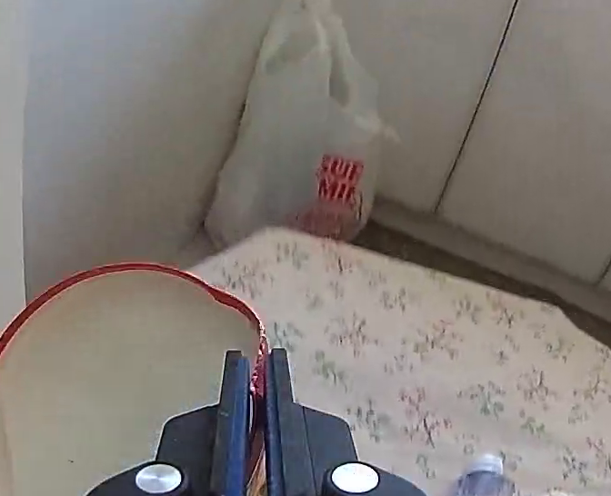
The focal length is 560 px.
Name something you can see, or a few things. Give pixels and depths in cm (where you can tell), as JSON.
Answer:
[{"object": "white plastic bag", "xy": [304, 123], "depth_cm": 90.3}, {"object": "red noodle cup", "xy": [122, 404]}, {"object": "cabinets", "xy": [540, 68], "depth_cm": 93.9}]

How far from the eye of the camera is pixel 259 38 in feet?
2.99

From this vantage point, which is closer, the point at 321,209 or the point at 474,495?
the point at 474,495

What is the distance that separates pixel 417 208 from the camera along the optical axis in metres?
1.15

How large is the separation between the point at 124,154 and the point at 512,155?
0.74m

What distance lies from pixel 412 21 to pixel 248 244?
0.61m

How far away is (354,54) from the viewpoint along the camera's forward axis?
103.0cm

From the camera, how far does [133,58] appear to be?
1.886ft

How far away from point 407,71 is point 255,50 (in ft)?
0.97

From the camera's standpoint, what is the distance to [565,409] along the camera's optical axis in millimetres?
507

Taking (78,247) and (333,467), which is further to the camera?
(78,247)

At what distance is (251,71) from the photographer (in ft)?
3.07

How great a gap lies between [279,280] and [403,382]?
0.16m

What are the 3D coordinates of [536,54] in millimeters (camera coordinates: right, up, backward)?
(433, 352, -928)

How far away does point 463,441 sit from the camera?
0.44 meters

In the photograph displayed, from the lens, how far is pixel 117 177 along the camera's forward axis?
0.65 meters

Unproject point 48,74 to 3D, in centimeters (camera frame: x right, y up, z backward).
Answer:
(-22.7, 15.5, -44.5)

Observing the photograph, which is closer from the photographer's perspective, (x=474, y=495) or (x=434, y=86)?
(x=474, y=495)
